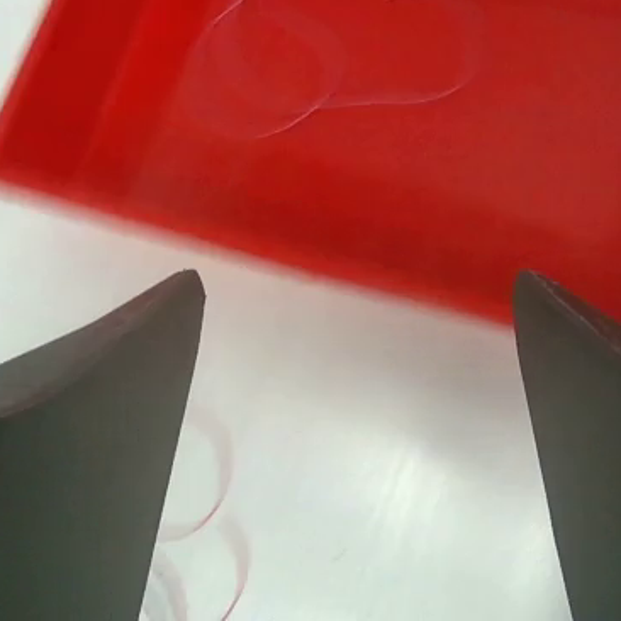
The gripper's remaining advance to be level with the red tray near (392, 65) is 301 millimeters.
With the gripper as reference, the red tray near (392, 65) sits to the right.
